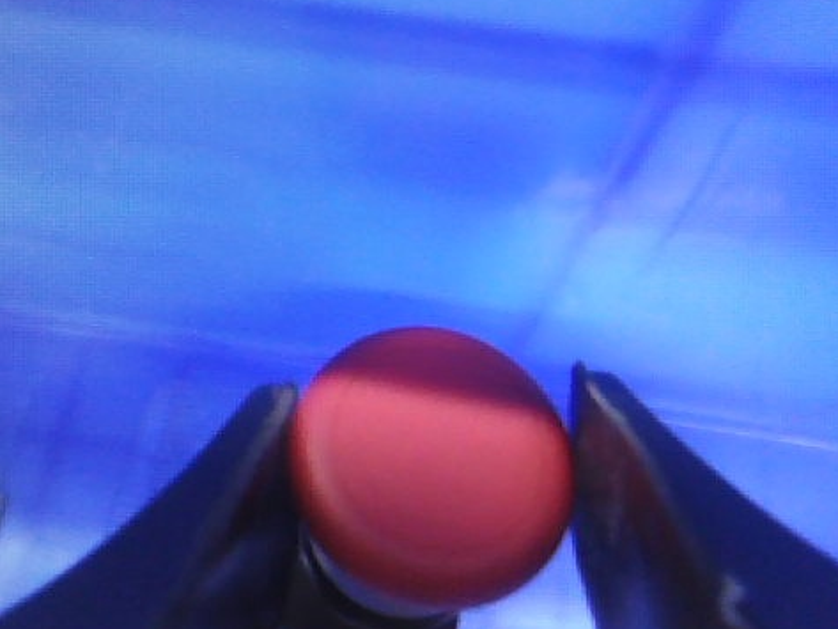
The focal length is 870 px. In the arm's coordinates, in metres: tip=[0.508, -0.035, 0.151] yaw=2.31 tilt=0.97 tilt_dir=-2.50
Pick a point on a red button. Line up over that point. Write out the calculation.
Red button: at (433, 463)
Spot straight below the gripper: (440, 448)
Offset right in the image ≈ -0.002 m
Offset up in the image ≈ -0.007 m
Image right, in the arm's axes = (cos(yaw), sin(yaw)) = (cos(2.31), sin(2.31)) = (-0.674, 0.739)
Image up, in the arm's axes = (-sin(yaw), cos(yaw)) = (-0.739, -0.674)
Move = offset right · image right + offset up · image up = -0.002 · (-0.674, 0.739) + (-0.007) · (-0.739, -0.674) = (0.007, 0.003) m
Target = tip + move = (0.508, -0.035) + (0.007, 0.003) = (0.515, -0.032) m
Length of the move = √(0.007² + 0.003²) = 0.008 m
Lined up to begin with (within 0.02 m)? 0.008 < 0.02, so yes
